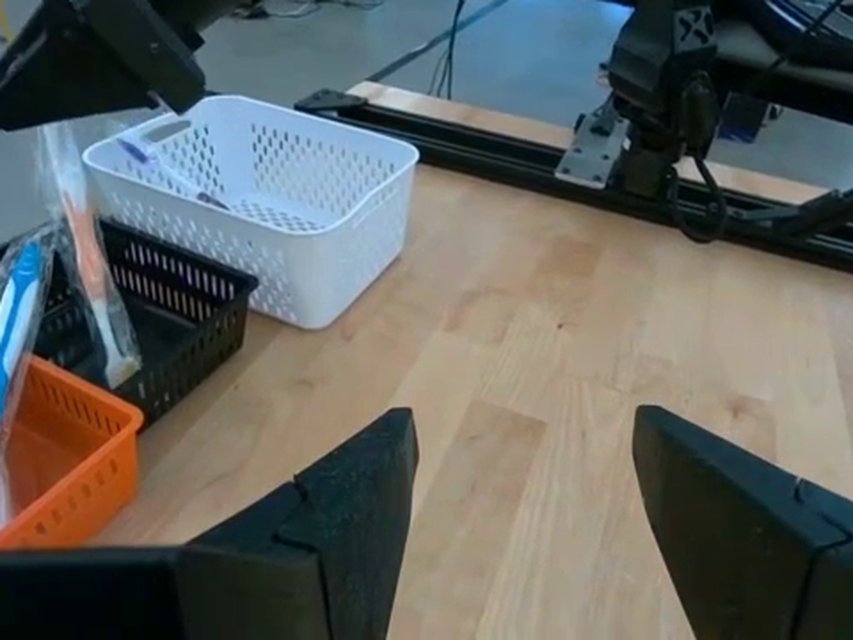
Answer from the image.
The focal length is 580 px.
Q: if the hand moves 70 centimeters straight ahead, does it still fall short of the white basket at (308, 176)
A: No.
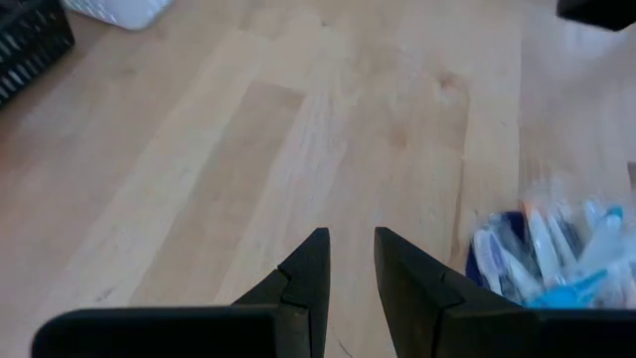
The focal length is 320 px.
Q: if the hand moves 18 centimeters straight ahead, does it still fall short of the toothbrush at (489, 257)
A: No.
